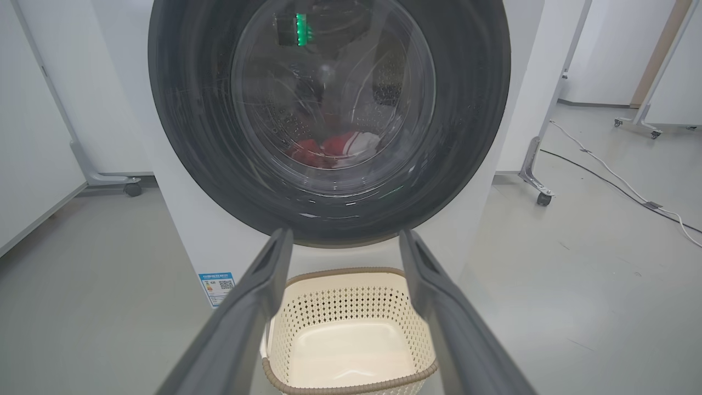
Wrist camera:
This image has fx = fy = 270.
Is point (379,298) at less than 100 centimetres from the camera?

yes

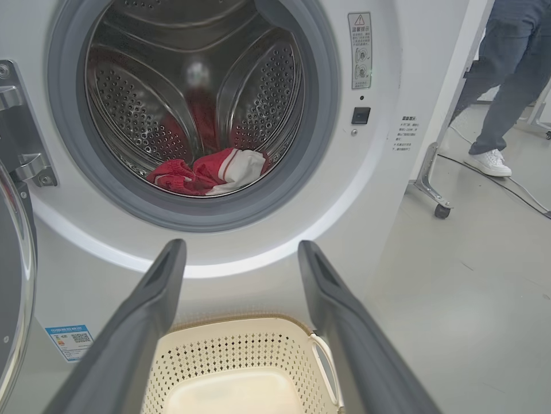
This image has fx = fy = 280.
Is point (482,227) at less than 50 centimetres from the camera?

no

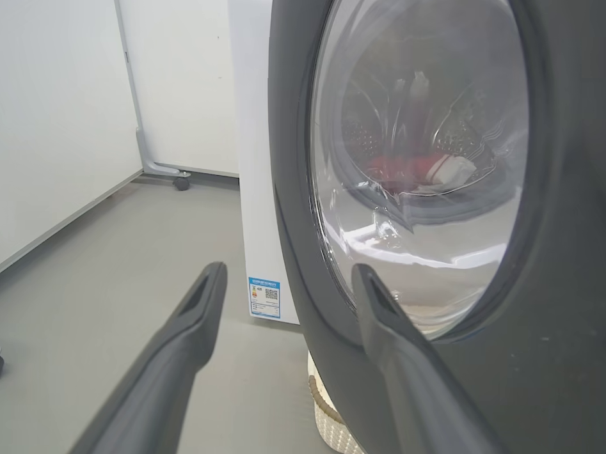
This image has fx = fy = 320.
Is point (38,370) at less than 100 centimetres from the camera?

yes

